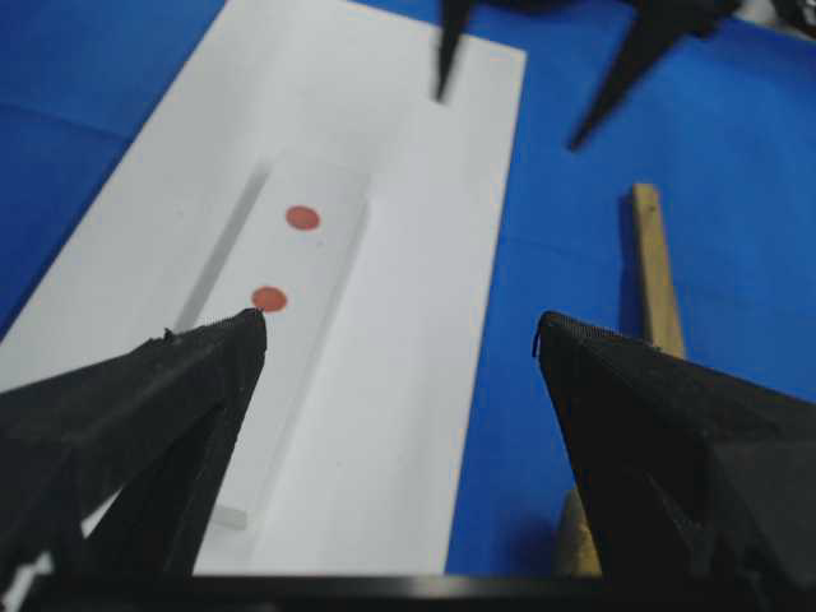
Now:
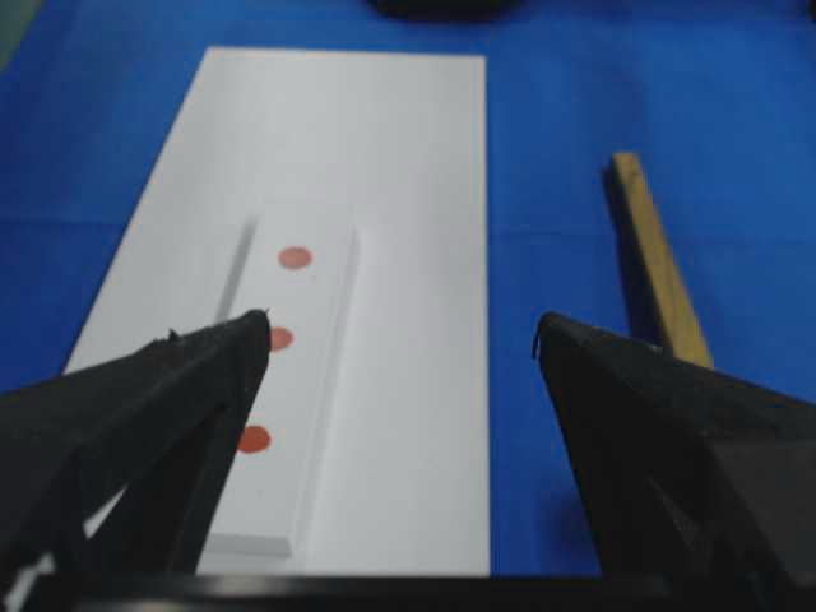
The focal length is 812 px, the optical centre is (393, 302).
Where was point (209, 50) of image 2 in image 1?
out of view
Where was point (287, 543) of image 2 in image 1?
[244, 516]
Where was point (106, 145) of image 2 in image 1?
[122, 51]
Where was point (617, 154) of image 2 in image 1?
[638, 185]
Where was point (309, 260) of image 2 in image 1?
[316, 224]
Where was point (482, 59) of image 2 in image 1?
[523, 54]
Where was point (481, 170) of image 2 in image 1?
[503, 169]
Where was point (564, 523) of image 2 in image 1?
[522, 549]
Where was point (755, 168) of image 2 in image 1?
[767, 231]
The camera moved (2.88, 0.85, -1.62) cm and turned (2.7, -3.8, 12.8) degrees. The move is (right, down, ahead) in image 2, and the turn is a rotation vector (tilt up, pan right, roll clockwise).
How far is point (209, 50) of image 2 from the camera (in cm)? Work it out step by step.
Match in image 1: out of view, so can't triangulate
Depth by eye ~ 64.3 cm
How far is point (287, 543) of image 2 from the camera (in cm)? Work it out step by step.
Match in image 1: (244, 516)
Lens distortion: small
Corrected for the turn = (244, 516) rotated by (-2.7, 3.8, -12.8) degrees = (352, 577)
Parallax in x = 352 - 287 = 65 px
Pixels from centre = 352 - 393 = -41 px
Depth = (focal length * move right - pixels from centre * move ahead) / parallax = (812 * 2.88 - (-41) * (-1.62)) / 65 = (2338.56 - 66.42) / 65 = 2272.14 / 65 = 35.0 cm
